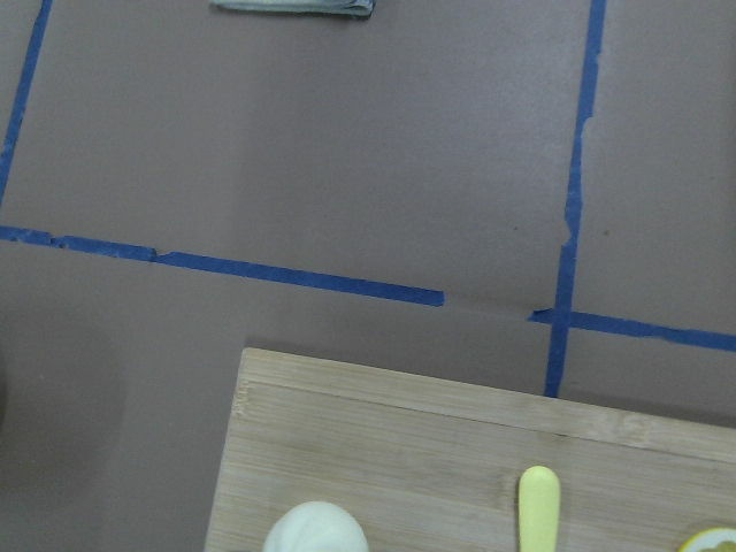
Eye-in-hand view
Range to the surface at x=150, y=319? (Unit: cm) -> 35.3 cm.
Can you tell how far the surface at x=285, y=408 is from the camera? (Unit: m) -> 0.321 m.
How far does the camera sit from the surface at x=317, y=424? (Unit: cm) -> 31.8 cm.
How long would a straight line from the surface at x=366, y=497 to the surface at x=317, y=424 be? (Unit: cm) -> 5.0 cm.
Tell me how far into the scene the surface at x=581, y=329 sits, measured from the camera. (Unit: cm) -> 32.4 cm.
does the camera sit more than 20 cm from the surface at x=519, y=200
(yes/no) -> Yes.
